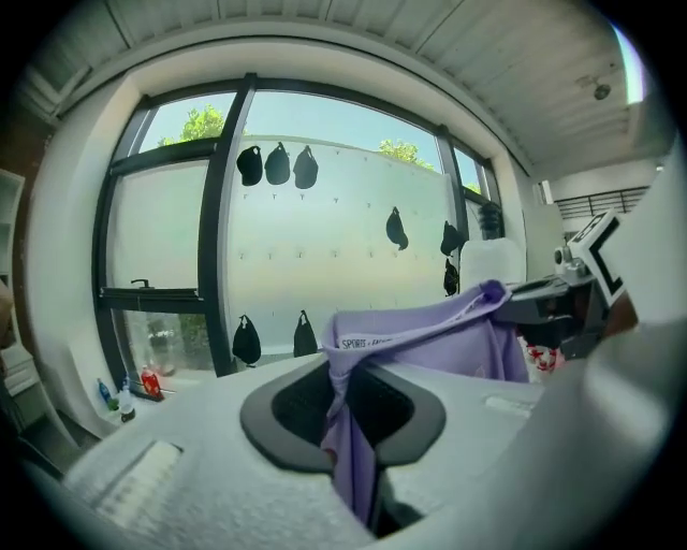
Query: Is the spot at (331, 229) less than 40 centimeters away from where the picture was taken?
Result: no
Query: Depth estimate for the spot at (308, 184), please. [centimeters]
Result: 82.4
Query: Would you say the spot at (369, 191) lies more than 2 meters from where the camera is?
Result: no
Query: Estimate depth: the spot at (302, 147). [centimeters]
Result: 79.9
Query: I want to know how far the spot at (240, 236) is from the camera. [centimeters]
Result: 75.0
